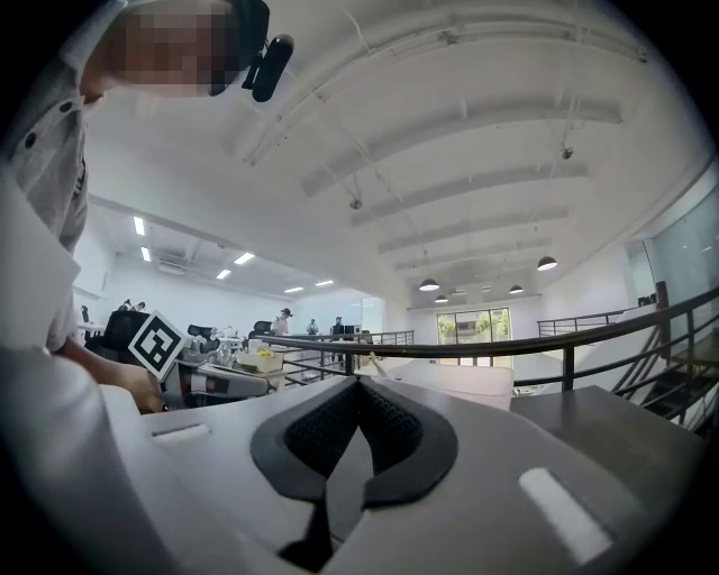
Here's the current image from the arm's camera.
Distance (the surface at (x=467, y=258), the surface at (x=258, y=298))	7.35m
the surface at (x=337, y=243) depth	3.69m
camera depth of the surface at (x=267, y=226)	2.22m
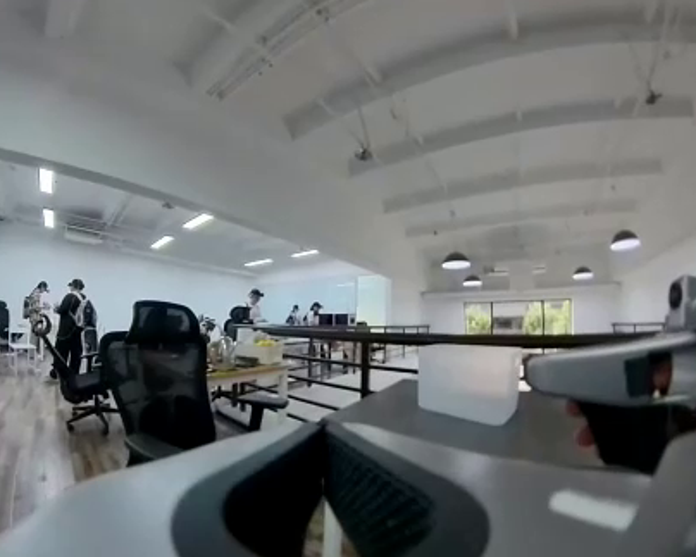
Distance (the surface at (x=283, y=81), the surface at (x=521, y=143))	3.53m
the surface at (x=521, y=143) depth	3.47m
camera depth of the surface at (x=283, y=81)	2.41m
